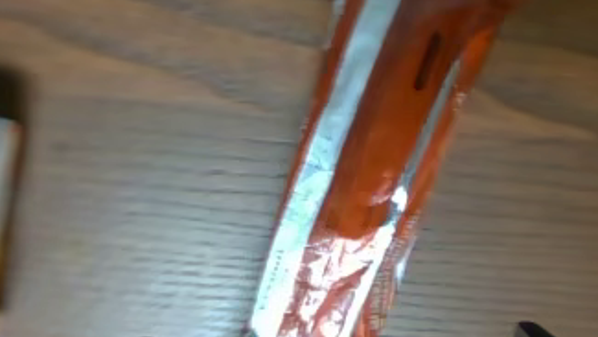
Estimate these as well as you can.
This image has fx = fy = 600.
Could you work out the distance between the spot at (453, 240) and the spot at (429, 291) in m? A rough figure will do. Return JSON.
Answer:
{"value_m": 0.02}
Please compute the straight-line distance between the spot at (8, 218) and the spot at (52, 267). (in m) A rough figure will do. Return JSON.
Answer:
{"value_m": 0.02}
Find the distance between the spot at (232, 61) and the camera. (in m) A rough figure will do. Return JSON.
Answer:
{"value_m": 0.18}
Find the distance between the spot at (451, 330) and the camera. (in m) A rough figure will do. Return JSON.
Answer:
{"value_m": 0.19}
